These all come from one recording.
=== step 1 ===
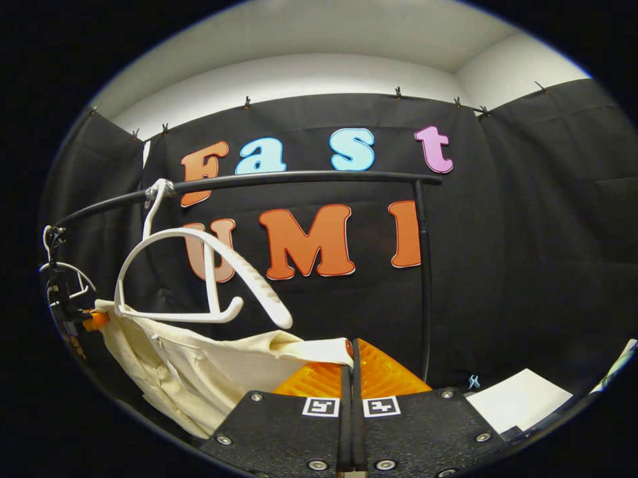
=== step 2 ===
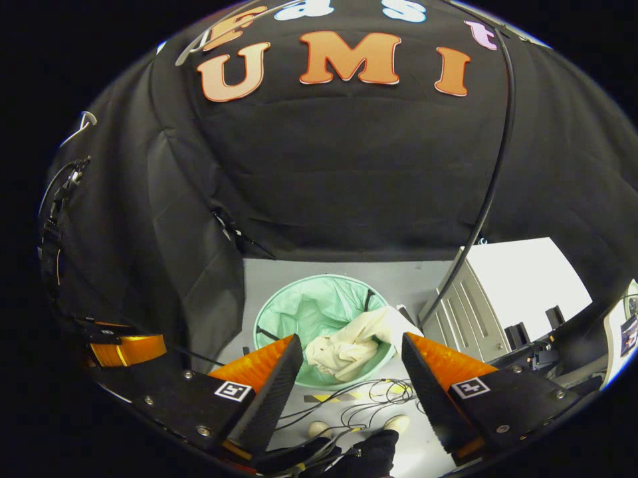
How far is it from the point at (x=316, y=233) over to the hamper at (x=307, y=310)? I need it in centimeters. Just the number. 54
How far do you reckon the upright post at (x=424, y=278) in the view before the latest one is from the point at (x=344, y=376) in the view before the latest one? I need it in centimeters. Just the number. 33
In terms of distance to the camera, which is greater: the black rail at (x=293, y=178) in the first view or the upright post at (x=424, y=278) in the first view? upright post
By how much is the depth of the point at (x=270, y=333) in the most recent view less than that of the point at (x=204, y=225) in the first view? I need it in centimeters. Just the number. 32
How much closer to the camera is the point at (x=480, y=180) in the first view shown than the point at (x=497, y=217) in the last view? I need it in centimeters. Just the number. 14
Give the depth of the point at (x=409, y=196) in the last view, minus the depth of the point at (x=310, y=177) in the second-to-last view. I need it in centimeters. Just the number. 68
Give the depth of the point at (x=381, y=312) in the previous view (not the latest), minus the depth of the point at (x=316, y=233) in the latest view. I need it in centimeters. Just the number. -30
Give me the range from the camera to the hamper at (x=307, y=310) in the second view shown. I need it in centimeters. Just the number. 79
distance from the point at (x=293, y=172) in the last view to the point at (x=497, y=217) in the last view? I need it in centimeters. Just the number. 126
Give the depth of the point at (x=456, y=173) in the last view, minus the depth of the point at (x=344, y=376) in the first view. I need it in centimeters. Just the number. 77
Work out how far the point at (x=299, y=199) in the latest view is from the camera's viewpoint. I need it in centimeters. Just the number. 105
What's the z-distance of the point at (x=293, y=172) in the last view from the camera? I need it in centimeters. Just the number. 93
